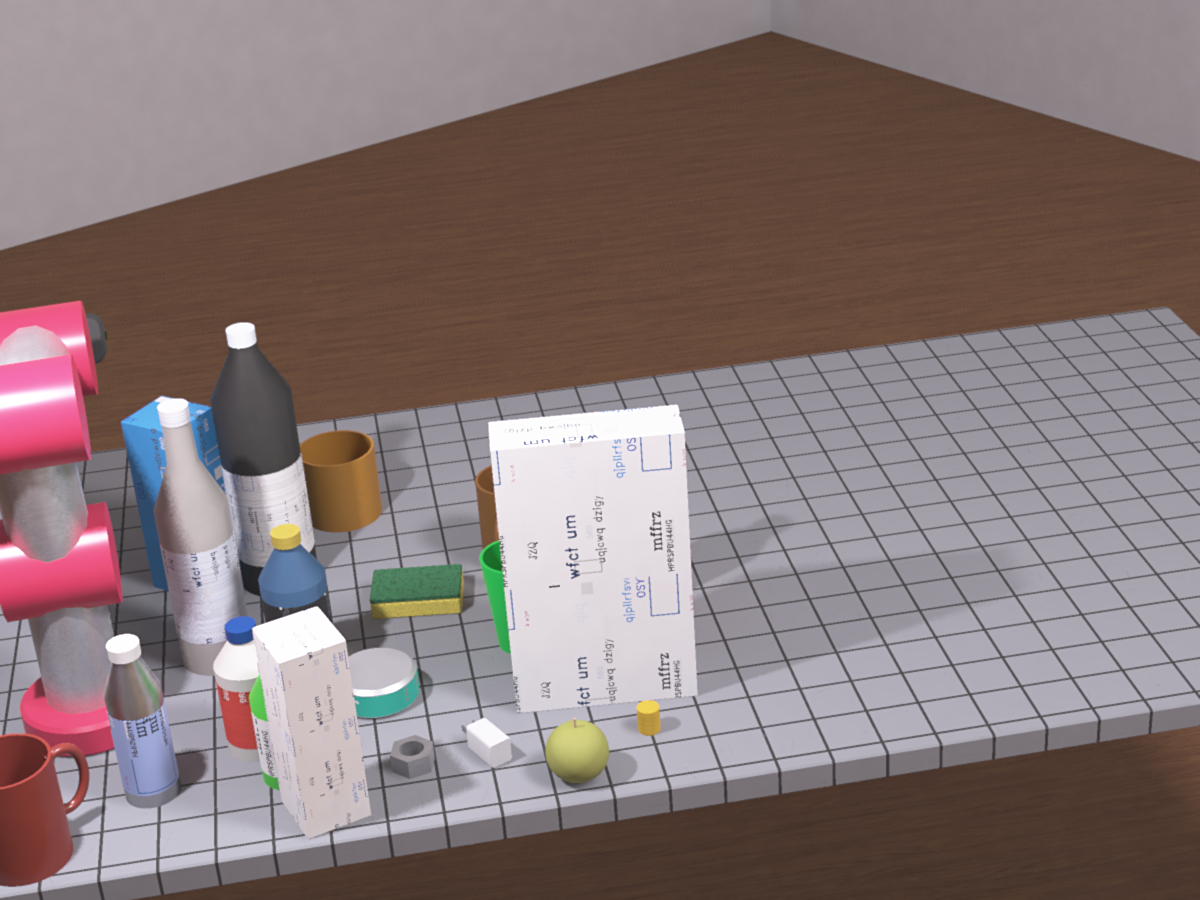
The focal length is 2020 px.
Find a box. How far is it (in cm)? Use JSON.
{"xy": [596, 557], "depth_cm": 195.5}
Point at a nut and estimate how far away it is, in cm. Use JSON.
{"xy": [412, 756], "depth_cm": 194.7}
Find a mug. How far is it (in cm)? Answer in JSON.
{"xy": [341, 480], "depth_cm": 234.9}
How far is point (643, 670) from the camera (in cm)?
202.1
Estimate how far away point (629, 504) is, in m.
1.931
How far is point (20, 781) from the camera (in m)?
1.890
